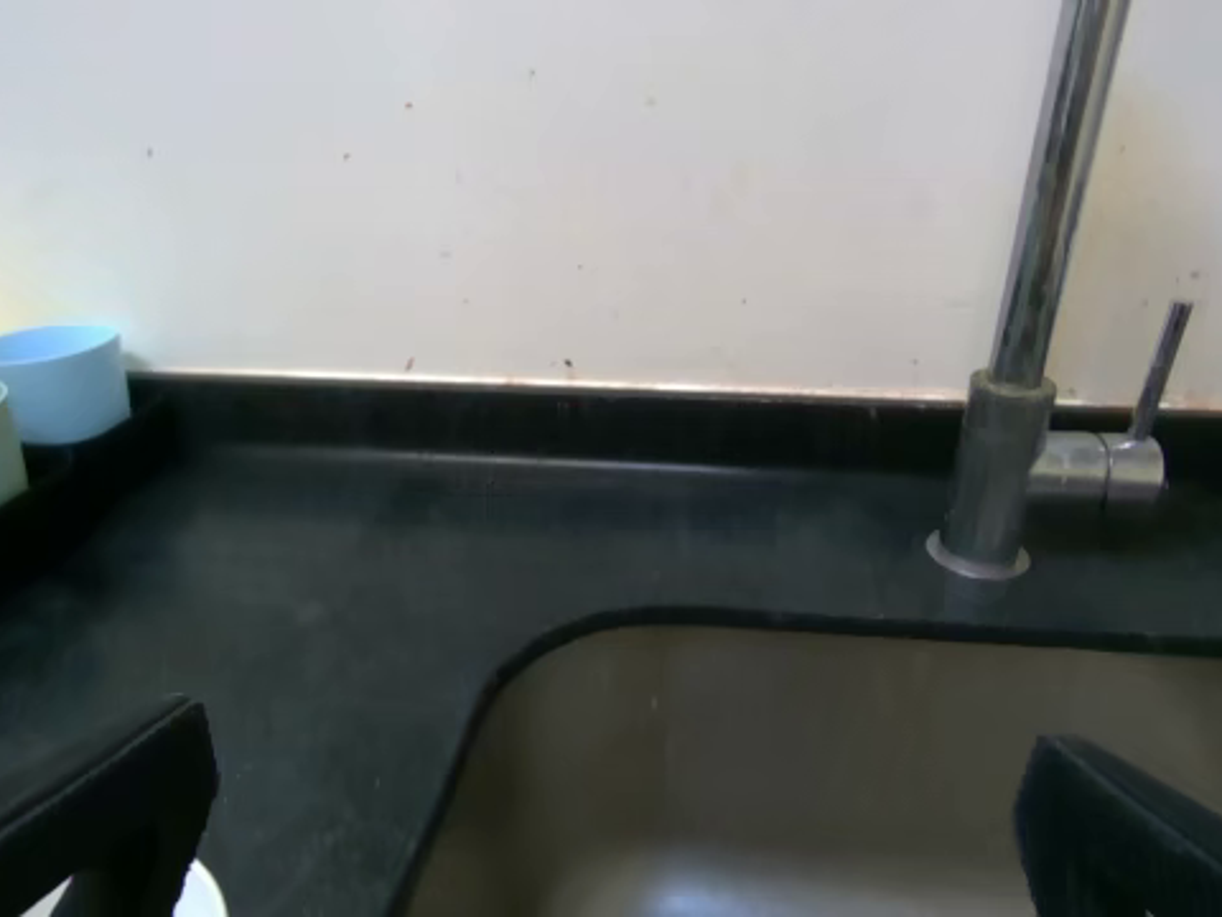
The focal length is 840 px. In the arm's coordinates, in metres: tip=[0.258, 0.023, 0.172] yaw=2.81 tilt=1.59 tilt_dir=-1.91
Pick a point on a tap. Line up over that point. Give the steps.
Tap: pixel (1027, 334)
Spot straight below the gripper: below the image
Error right in the image ≈ 0.171 m
Error up in the image ≈ 0.277 m
Image right, in the arm's axes = (cos(yaw), sin(yaw)) = (cos(2.81), sin(2.81)) = (-0.946, 0.326)
Image up, in the arm's axes = (-sin(yaw), cos(yaw)) = (-0.326, -0.946)
Move = error right · image right + error up · image up = 0.171 · (-0.946, 0.326) + 0.277 · (-0.326, -0.946) = (-0.252, -0.206) m
Goal = tip + move = (0.258, 0.023) + (-0.252, -0.206) = (0.006, -0.183) m
Distance to move = √((-0.252)² + (-0.206)²) = 0.325 m
Lined up to begin with (within 0.02 m)? 0.325 ≥ 0.02, so no
